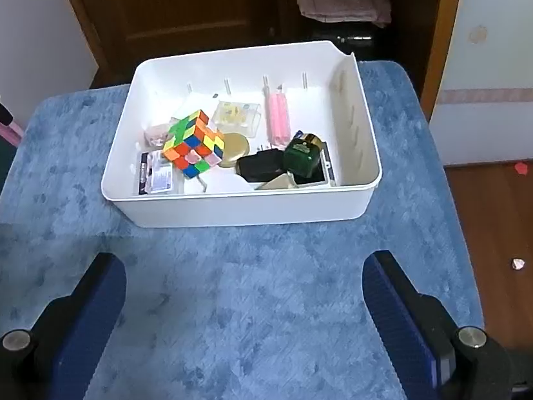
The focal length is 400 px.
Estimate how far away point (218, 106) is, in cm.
56.0
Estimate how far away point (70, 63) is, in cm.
145.9
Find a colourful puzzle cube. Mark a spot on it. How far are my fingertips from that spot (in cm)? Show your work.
Where the fingertips would meet: at (249, 262), depth ≈ 12.9 cm
Colourful puzzle cube: at (194, 146), depth ≈ 47.2 cm
Ahead = object depth − fingertip depth = 47.2 − 12.9 = 34.3 cm
Right of the fingertips ≈ -6.3 cm
Down from the fingertips ≈ -4.4 cm
Distance = √(ahead² + right² + down²) = √(34.3² + (-6.3)² + (-4.4)²) = 35.2 cm
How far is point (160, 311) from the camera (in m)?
0.411
